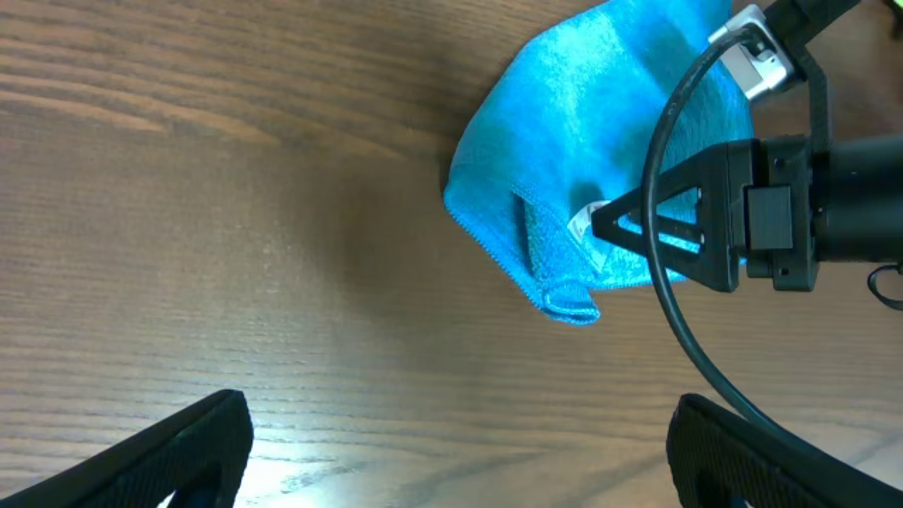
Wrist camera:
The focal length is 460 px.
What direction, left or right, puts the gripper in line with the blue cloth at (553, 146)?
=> Right
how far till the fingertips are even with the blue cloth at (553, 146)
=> 21.4cm
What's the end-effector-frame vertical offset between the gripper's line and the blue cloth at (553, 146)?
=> 0.8cm up
